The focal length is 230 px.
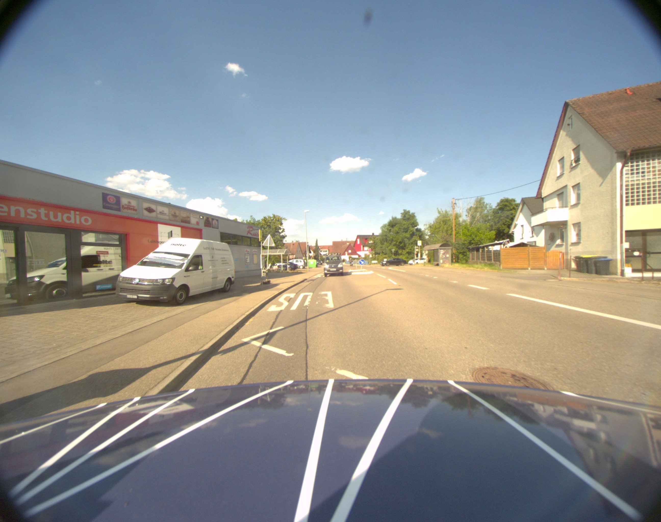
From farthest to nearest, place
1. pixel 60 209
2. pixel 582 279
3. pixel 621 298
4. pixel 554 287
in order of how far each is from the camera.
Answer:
pixel 582 279 → pixel 554 287 → pixel 60 209 → pixel 621 298

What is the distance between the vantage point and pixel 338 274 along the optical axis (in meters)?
22.4

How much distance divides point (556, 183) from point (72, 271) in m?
29.7

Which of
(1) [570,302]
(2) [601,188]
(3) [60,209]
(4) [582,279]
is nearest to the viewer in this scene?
(1) [570,302]

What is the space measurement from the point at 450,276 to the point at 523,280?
3865 millimetres

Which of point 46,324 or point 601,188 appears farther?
point 601,188

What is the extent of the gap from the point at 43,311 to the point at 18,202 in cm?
383

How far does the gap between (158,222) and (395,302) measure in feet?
41.8

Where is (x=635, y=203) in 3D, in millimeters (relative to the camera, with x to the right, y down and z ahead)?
(16160, -3215, 12367)

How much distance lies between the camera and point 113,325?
597 cm

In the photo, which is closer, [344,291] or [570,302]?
[570,302]

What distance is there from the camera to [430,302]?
25.6ft

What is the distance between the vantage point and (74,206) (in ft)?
29.6

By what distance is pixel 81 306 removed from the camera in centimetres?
775

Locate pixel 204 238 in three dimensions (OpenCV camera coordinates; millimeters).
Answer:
(-8526, -1704, 15574)

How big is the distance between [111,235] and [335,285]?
412 inches

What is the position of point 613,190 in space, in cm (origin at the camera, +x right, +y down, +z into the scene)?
(1555, -405, 1281)

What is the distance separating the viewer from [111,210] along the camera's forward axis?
10.3 metres

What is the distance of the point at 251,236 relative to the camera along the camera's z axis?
21.0 metres

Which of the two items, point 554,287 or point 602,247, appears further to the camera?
point 602,247

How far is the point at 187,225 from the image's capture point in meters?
14.3

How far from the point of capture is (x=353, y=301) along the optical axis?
8636 mm

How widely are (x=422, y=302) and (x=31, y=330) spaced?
34.0 ft
